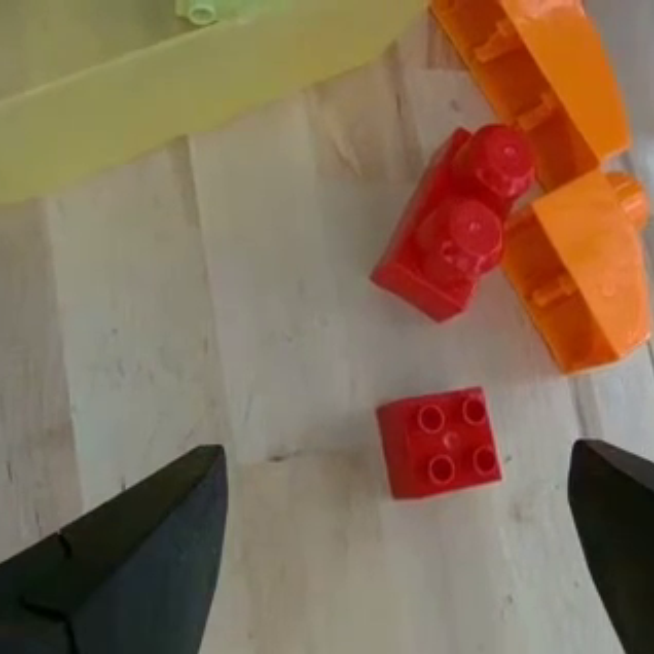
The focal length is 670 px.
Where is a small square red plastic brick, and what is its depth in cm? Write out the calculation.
Position in the image: (439, 445)
Edges: (383, 453), (492, 434)
Span in pixels = √((492 − 383)² + (453 − 434)²) = 111 px
Real span ≈ 3.6 cm
Distance from the camera = focal length × real span ÷ span in pixels = 670 × 3.6 ÷ 111 = 21.7 cm
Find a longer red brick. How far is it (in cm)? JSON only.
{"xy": [451, 251], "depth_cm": 21.2}
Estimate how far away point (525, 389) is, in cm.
25.1
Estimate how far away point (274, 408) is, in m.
0.216
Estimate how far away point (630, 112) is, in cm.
29.8
